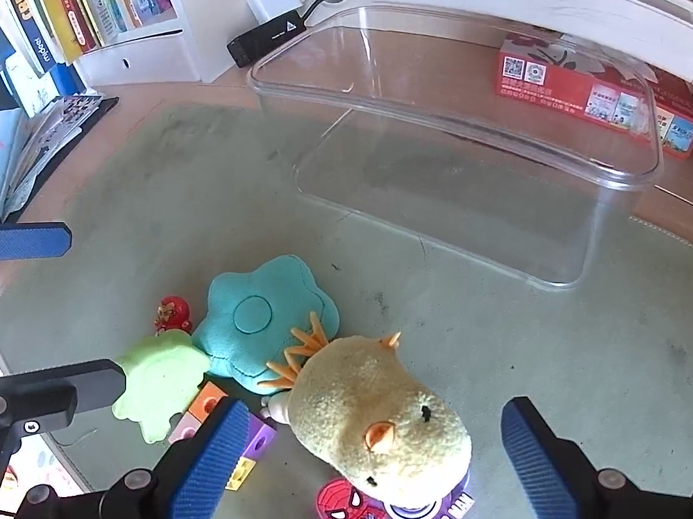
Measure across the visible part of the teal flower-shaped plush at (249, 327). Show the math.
Physical span: about 7.2 cm
Edges: (210, 362), (312, 274)
Span in the image = sqrt((312 - 210)^2 + (362 - 274)^2) = 135 px
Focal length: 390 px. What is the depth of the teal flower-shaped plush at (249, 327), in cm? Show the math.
Depth = focal length * physical span / span in the image = 390 * 7.2 / 135 = 20.8 cm
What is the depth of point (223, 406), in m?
0.103
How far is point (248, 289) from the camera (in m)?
0.201
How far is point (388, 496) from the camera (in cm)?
11.8
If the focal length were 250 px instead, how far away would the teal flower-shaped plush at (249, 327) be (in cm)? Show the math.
Depth = focal length * physical span / span in the image = 250 * 7.2 / 135 = 13.3 cm
